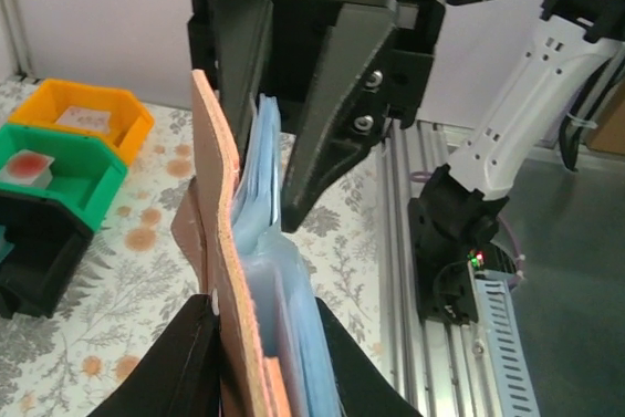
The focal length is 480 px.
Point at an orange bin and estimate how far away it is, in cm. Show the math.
Pixel: (62, 98)
Endpoints: (33, 93), (146, 136)
Apparent span = √((146 − 33)² + (136 − 93)²) = 121 px
Physical span ≈ 18.4 cm
Depth = focal length × physical span ÷ apparent span = 480 × 18.4 ÷ 121 = 73.0 cm
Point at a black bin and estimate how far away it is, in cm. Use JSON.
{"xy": [49, 237], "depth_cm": 60.6}
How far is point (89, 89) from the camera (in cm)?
75.7
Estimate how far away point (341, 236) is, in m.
0.668
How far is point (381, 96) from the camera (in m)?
0.189
